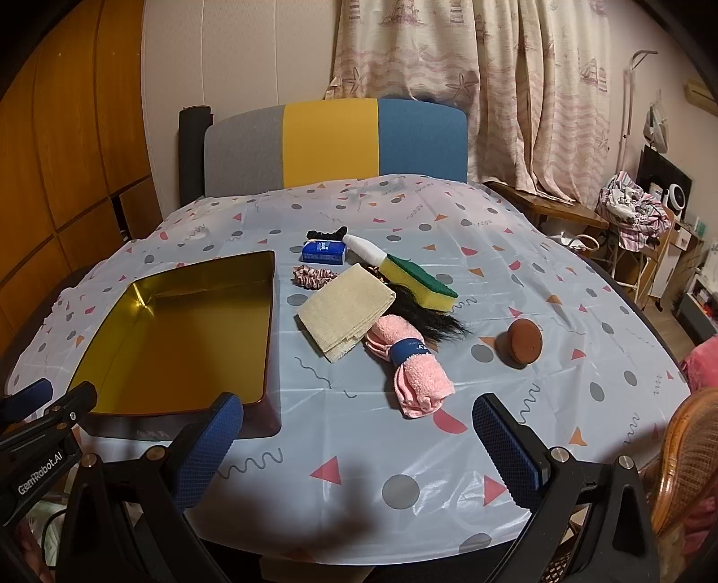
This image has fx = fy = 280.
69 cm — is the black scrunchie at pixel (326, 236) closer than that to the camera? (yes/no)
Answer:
Yes.
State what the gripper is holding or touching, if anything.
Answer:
The gripper jaws are open and not holding anything.
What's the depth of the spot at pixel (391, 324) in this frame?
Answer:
As far as I can tell, the spot at pixel (391, 324) is 30.0 cm from the camera.
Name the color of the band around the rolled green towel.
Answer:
The rolled towel is pink; its band is blue.
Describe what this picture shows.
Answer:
Open robot gripper jaws face a table with a patterned cover, holding a gold-lined bin and a group of household items such as cloths, a sponge and a round brown object, in a room with curtains and wooden panels.
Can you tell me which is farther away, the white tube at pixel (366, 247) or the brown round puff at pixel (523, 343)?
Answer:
Measured from the camera, the farther of the white tube at pixel (366, 247) and the brown round puff at pixel (523, 343) is the white tube.
